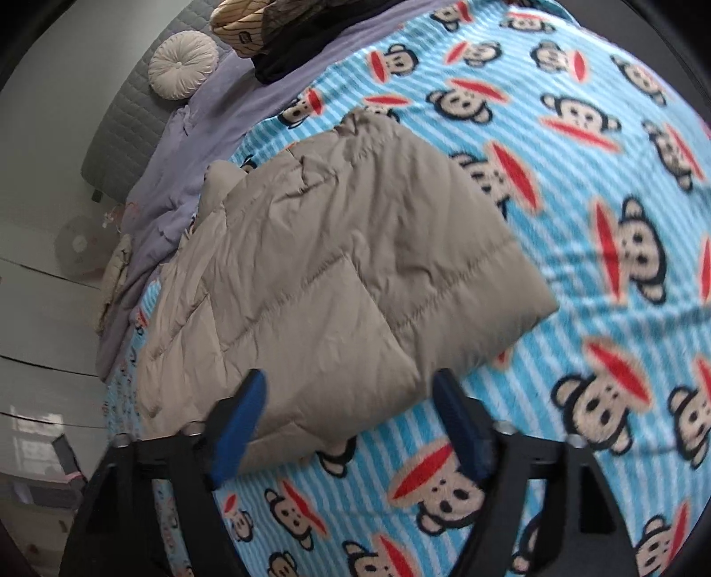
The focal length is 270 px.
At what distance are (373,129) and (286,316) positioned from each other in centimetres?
15.8

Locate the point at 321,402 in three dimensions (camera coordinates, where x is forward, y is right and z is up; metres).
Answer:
(0.157, -0.017, -0.061)

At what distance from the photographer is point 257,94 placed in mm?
427

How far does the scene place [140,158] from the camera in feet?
3.063

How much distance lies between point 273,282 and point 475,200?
14.6cm

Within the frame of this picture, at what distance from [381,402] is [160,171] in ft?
3.912

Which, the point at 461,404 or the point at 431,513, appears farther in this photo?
the point at 431,513

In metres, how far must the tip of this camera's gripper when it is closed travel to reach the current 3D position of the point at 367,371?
0.021

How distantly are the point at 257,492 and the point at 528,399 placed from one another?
0.281m

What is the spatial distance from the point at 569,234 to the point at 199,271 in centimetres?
31.3

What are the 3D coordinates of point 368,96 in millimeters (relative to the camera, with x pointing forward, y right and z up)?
(269, 24, 257)

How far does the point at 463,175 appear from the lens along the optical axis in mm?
149

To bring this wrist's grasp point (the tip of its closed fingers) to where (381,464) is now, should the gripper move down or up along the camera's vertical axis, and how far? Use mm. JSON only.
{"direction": "down", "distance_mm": 84}

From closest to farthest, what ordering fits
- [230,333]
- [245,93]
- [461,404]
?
1. [461,404]
2. [230,333]
3. [245,93]

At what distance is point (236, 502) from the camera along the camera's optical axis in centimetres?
25.6

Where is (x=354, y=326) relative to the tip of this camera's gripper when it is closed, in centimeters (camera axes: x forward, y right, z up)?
(3.1, 0.2, 2.2)

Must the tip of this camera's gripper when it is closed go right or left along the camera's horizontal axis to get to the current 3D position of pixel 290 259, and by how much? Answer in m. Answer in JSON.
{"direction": "left", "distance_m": 0.043}

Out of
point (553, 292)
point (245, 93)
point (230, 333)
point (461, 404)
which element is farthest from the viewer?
point (245, 93)

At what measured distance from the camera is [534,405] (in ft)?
0.447

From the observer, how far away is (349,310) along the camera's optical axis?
0.165 metres

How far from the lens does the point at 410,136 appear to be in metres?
0.166

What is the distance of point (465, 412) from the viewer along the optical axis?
79mm

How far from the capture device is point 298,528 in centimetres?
20.5

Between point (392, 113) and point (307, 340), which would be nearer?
point (307, 340)

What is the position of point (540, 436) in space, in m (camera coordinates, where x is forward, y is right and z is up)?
(0.128, 0.123, -0.087)

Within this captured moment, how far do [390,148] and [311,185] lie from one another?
0.066 metres

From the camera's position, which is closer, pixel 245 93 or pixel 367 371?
pixel 367 371
